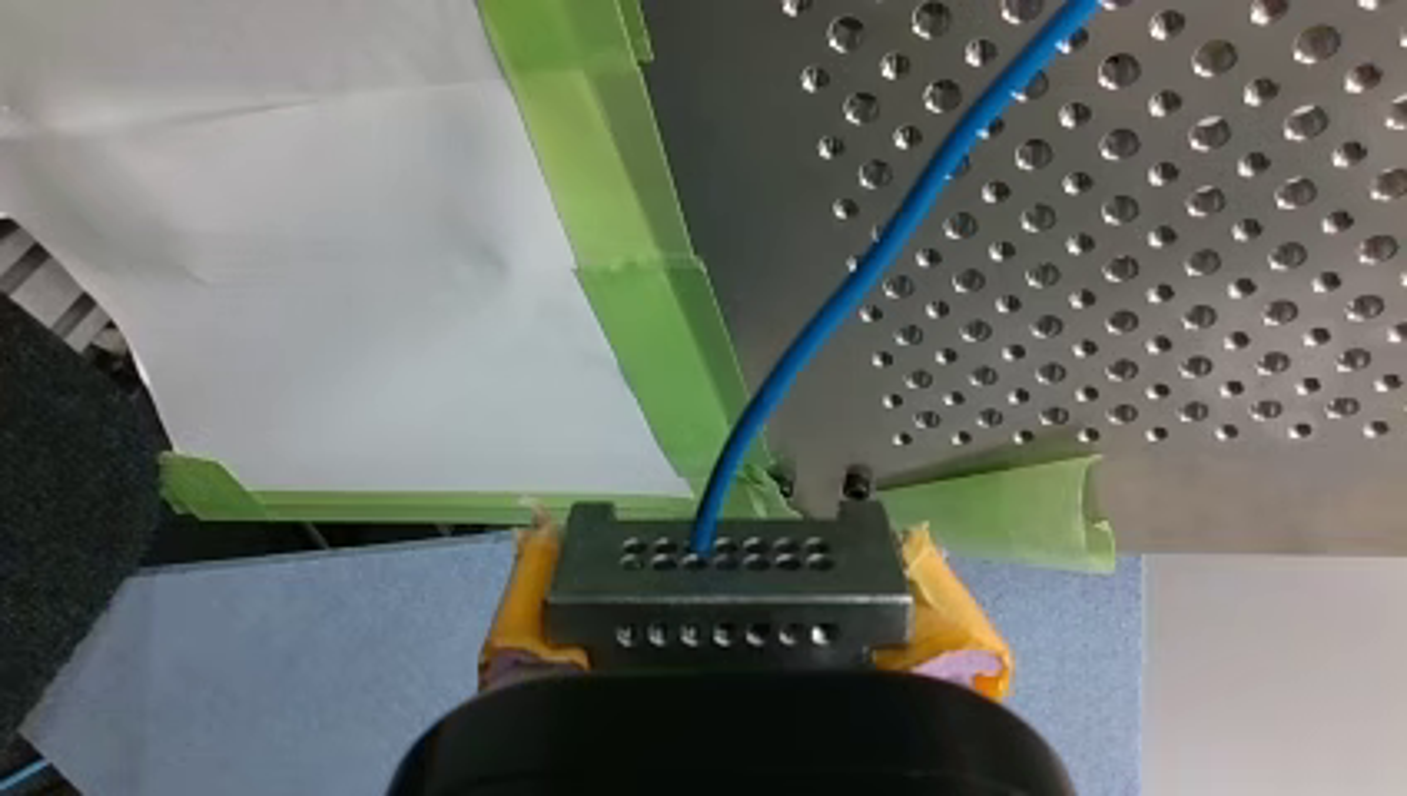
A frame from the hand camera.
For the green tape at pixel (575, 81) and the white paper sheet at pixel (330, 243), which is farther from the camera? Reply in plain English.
The white paper sheet is further away.
